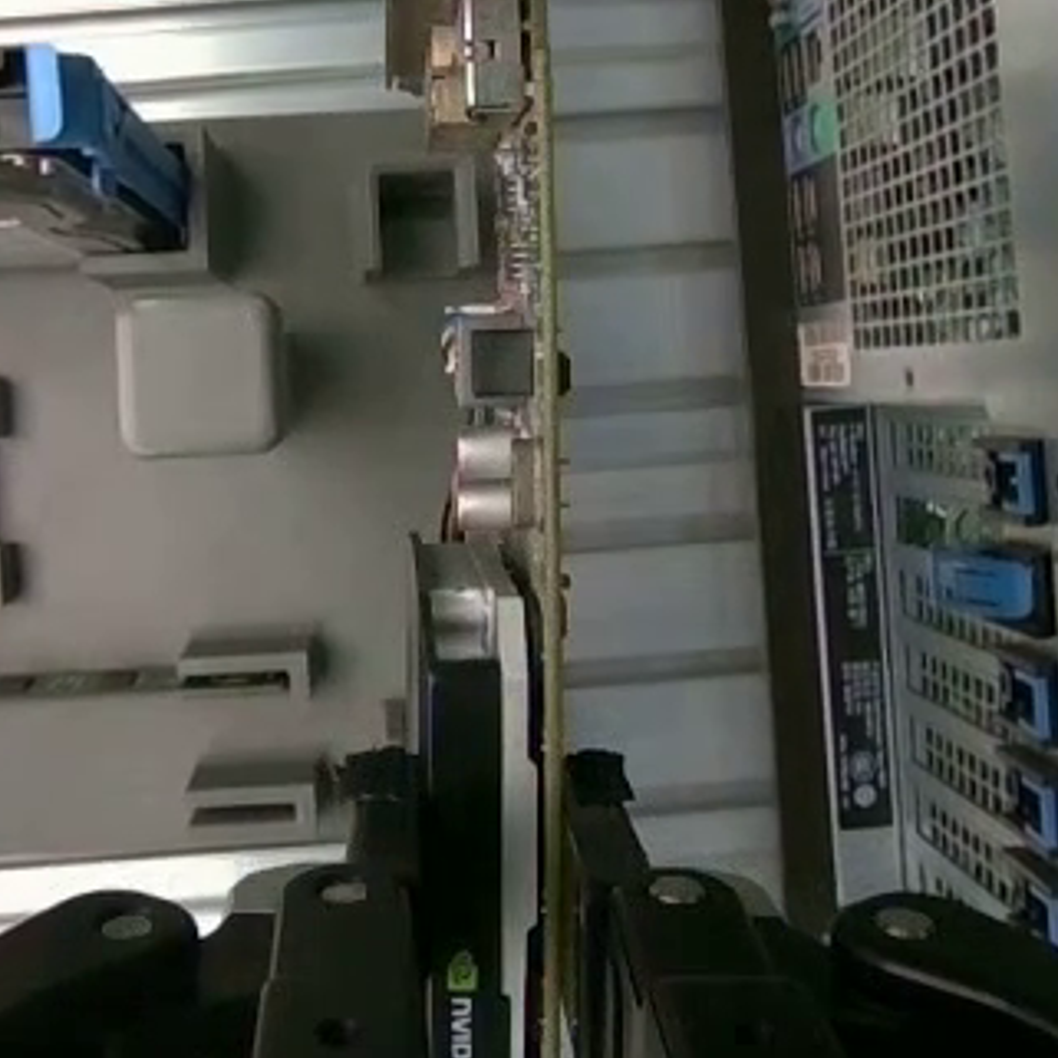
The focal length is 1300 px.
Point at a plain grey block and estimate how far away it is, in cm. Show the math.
Pixel: (196, 351)
Endpoints: (197, 291), (197, 456)
Span in pixels = 456 − 291 = 165 px
True span ≈ 2.9 cm
Distance = focal length × true span / span in pixels = 1300 × 2.9 / 165 = 22.8 cm
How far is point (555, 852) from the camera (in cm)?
13.7
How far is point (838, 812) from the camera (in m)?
0.36
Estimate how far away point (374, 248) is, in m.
0.34
